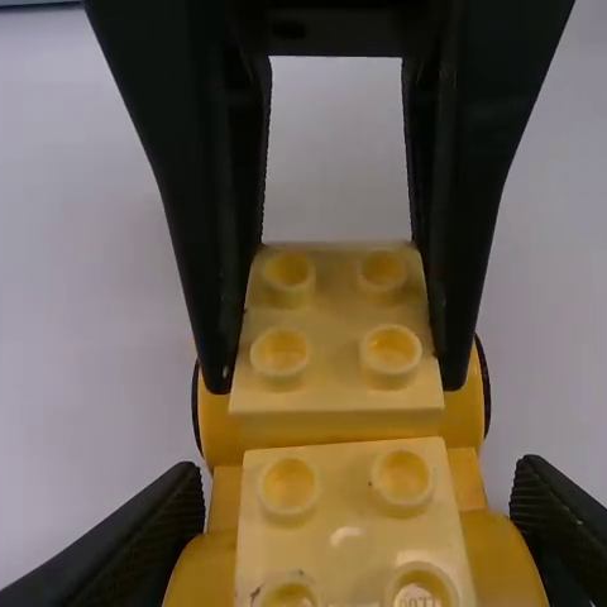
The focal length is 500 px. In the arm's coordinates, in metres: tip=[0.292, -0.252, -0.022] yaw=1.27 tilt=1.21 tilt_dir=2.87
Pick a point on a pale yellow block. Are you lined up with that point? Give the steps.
Pale yellow block: pixel (323, 534)
Going straight down, the gripper lands at: (359, 487)
Offset right in the image ≈ -0.003 m
Offset up in the image ≈ -0.017 m
Image right, in the arm's axes = (cos(yaw), sin(yaw)) = (cos(1.27), sin(1.27)) = (0.296, 0.955)
Image up, in the arm's axes = (-sin(yaw), cos(yaw)) = (-0.955, 0.296)
Move = offset right × image right + offset up × image up = -0.003 × (0.296, 0.955) + (-0.017) × (-0.955, 0.296) = (0.015, -0.008) m
Target = tip + move = (0.292, -0.252) + (0.015, -0.008) = (0.307, -0.260) m
Length of the move = √(0.015² + (-0.008)²) = 0.017 m
Lined up (within 0.02 m)? 0.017 < 0.02, so yes
